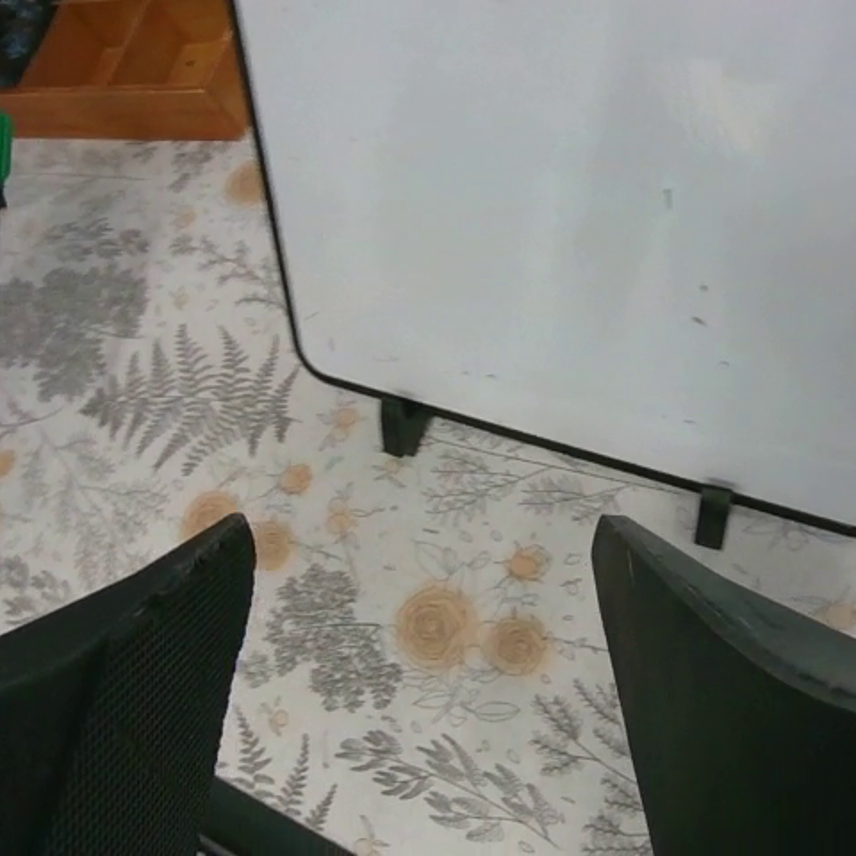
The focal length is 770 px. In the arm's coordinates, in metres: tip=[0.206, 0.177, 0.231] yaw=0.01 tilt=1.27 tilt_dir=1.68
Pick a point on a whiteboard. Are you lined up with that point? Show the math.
Whiteboard: at (651, 213)
Spot straight below the gripper: (590, 654)
Offset right in the picture ≈ 0.050 m
Offset up in the picture ≈ 0.140 m
Picture right, in the arm's axes = (cos(yaw), sin(yaw)) = (cos(0.01), sin(0.01)) = (1.000, 0.010)
Picture up, in the arm's axes = (-sin(yaw), cos(yaw)) = (-0.010, 1.000)
Move = offset right · picture right + offset up · picture up = 0.050 · (1.000, 0.010) + 0.140 · (-0.010, 1.000) = (0.049, 0.141) m
Goal = tip + move = (0.206, 0.177) + (0.049, 0.141) = (0.255, 0.318) m
Distance to move = √(0.049² + 0.141²) = 0.149 m
Lined up (within 0.02 m)? 0.149 ≥ 0.02, so no
